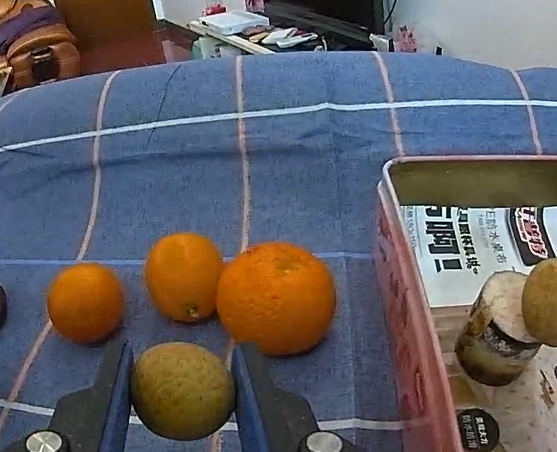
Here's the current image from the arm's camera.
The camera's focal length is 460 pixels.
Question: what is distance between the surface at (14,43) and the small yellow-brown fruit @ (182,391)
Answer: 334.0 cm.

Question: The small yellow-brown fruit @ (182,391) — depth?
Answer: 10.1 cm.

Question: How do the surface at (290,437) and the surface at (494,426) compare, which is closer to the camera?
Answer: The surface at (290,437).

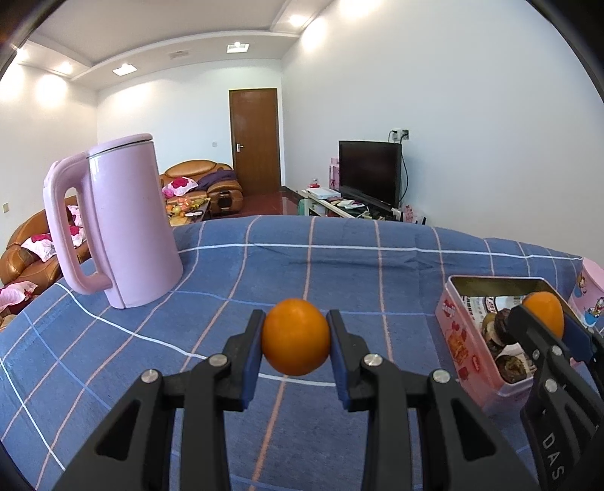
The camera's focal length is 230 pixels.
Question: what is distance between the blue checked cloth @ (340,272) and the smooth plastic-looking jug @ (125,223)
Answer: 27.1 cm.

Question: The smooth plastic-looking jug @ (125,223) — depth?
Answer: 21.7 cm.

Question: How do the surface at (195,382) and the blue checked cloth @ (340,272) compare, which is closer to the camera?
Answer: The surface at (195,382).

